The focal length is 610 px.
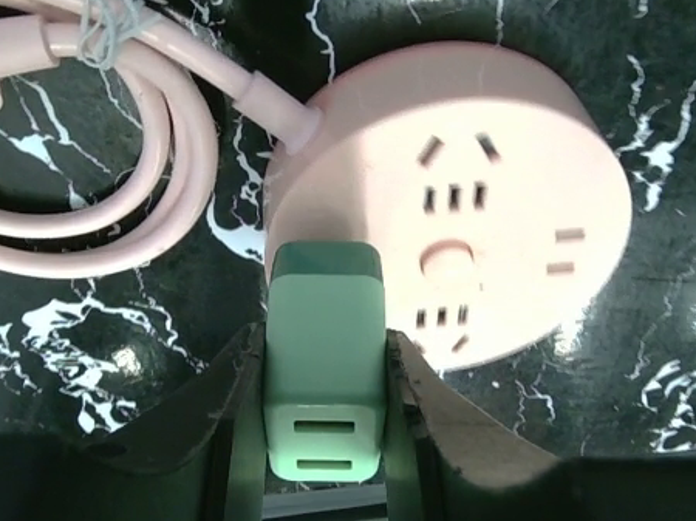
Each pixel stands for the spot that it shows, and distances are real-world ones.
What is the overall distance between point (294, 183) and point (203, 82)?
0.038 meters

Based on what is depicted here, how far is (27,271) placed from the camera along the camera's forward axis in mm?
180

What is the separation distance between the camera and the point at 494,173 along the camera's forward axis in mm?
146

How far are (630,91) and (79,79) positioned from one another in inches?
5.80

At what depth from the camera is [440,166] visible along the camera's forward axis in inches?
5.63

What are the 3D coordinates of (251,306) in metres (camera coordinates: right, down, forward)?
(-0.034, 0.017, 0.214)

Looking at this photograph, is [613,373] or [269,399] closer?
[269,399]

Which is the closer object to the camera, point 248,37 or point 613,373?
point 248,37

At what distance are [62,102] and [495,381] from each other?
0.197 meters

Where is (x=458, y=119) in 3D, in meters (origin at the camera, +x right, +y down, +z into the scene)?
(0.025, -0.032, 0.136)

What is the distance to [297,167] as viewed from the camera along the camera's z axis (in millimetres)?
145

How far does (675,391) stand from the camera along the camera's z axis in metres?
0.281

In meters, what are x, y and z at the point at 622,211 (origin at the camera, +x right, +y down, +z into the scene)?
(0.072, -0.013, 0.159)

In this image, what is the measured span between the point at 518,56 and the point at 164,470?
132 mm

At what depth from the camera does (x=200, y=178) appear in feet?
0.534

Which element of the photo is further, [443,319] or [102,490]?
[443,319]

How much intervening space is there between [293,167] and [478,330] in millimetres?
79

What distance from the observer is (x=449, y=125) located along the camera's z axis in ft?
0.449

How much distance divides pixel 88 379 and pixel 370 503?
17.7 cm

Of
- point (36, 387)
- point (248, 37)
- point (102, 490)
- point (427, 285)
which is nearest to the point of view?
point (102, 490)

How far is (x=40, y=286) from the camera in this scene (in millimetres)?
198

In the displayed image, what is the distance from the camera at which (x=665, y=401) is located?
28.6 centimetres

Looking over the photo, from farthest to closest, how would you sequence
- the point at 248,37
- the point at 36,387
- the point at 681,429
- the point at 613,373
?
1. the point at 681,429
2. the point at 613,373
3. the point at 36,387
4. the point at 248,37
